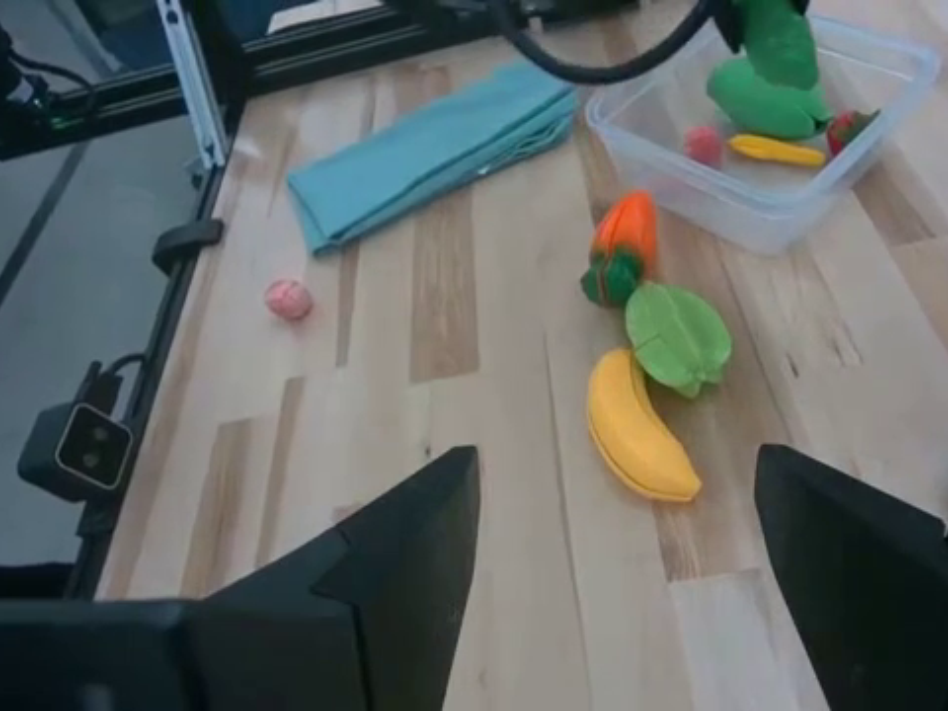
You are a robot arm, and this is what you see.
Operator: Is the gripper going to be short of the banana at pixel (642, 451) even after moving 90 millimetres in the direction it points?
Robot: Yes.
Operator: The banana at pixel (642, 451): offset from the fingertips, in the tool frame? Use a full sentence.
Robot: The hand-frame displacement from the fingertips to the banana at pixel (642, 451) is 30 millimetres right, 99 millimetres down and 186 millimetres forward.
